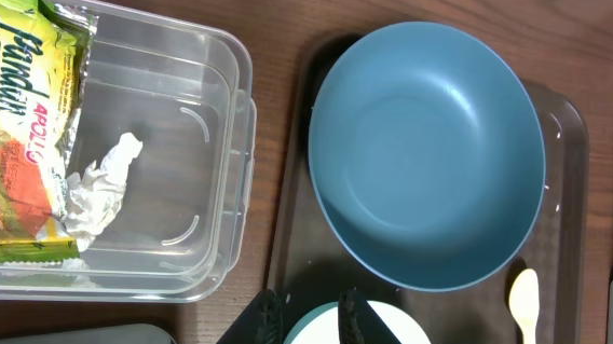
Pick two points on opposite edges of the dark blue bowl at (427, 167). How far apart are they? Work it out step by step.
Real span ≈ 20.4 cm
Edges: (426, 23), (426, 290)
Span in pixels = 290 - 23 = 267 px
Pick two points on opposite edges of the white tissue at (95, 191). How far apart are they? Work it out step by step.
Real span ≈ 6.8 cm
Edges: (65, 225), (141, 142)
Span in pixels = √((141 - 65)² + (225 - 142)²) = 113 px
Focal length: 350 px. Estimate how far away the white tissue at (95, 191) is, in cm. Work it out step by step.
Distance = focal length × real span / span in pixels = 350 × 6.8 / 113 = 21.1 cm
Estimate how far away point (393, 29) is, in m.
0.263
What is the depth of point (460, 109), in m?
0.317
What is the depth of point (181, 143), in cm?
26.1
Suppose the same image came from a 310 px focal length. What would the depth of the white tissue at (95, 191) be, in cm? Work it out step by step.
Distance = focal length × real span / span in pixels = 310 × 6.8 / 113 = 18.7 cm
